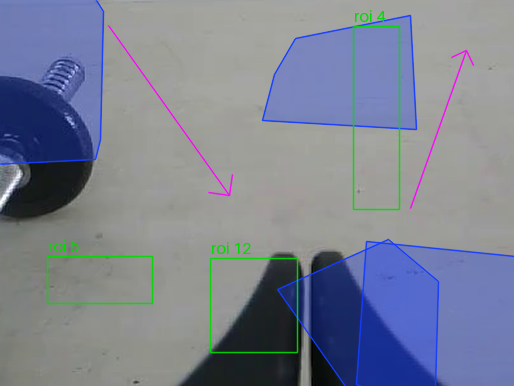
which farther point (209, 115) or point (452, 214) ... point (209, 115)
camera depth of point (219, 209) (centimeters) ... 40.7
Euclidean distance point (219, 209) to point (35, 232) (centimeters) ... 11.2
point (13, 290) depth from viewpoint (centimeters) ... 37.1
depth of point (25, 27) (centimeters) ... 64.3
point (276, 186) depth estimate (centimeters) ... 41.8
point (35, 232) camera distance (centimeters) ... 40.6
